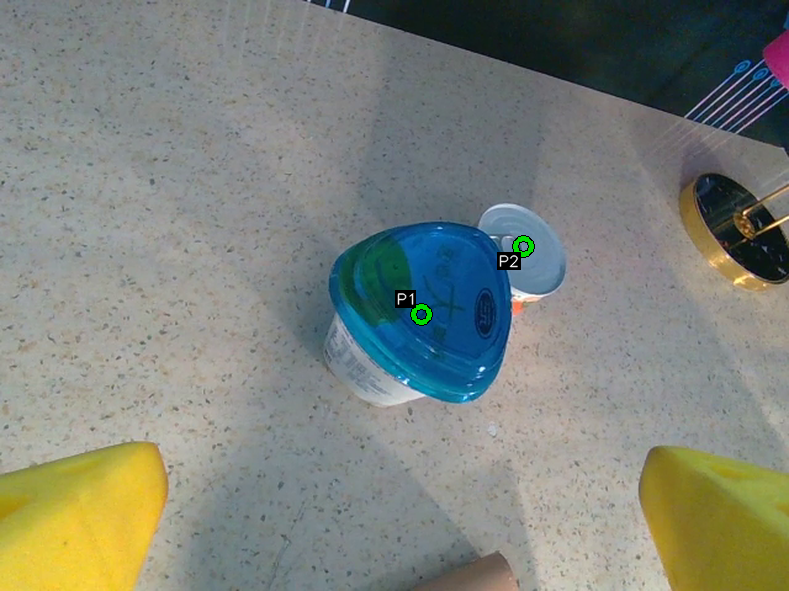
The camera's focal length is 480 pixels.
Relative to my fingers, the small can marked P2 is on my right.
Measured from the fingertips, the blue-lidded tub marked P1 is 141 millimetres away.
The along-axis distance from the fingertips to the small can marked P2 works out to 256 millimetres.
